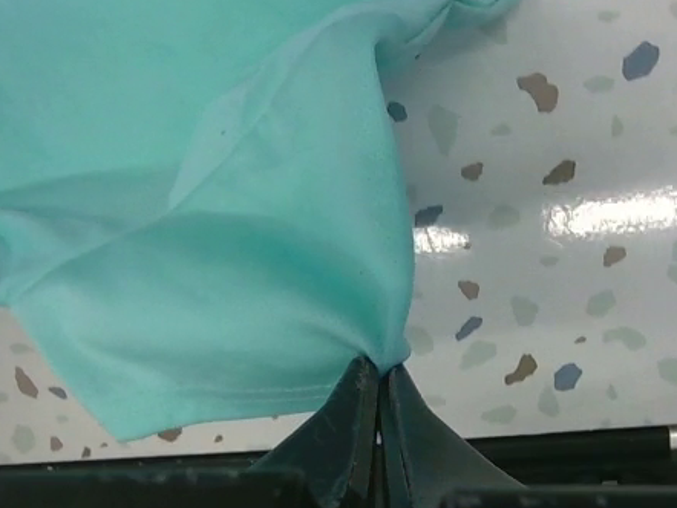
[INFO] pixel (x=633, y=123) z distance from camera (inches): 10
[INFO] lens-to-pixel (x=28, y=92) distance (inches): 12
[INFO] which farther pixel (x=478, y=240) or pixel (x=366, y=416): pixel (x=478, y=240)
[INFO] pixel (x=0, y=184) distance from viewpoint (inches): 13
